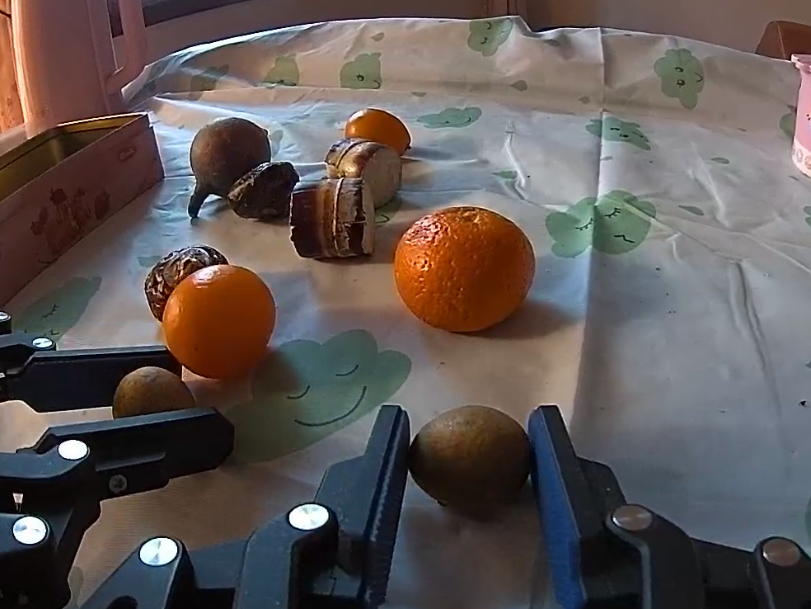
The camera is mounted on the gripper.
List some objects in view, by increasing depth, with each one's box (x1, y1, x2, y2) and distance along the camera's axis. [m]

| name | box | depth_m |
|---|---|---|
| small orange fruit | [162, 265, 276, 380] | 0.138 |
| large orange mandarin | [394, 206, 535, 333] | 0.153 |
| dark dried mushroom | [144, 246, 228, 320] | 0.167 |
| brown sugarcane piece | [289, 178, 375, 258] | 0.191 |
| dark dried mushroom | [227, 162, 299, 220] | 0.224 |
| brown root vegetable | [325, 138, 402, 208] | 0.234 |
| dark dried mushroom | [188, 117, 271, 218] | 0.236 |
| small orange fruit | [345, 109, 410, 156] | 0.284 |

